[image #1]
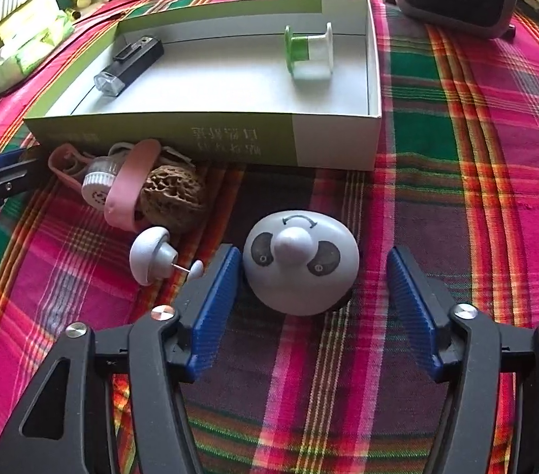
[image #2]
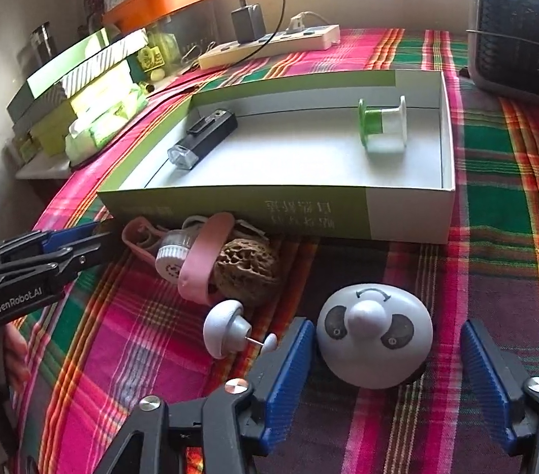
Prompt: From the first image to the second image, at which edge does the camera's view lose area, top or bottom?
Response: Bottom.

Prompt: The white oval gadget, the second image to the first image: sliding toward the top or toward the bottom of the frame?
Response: Toward the top.

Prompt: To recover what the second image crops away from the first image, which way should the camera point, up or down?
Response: Down.

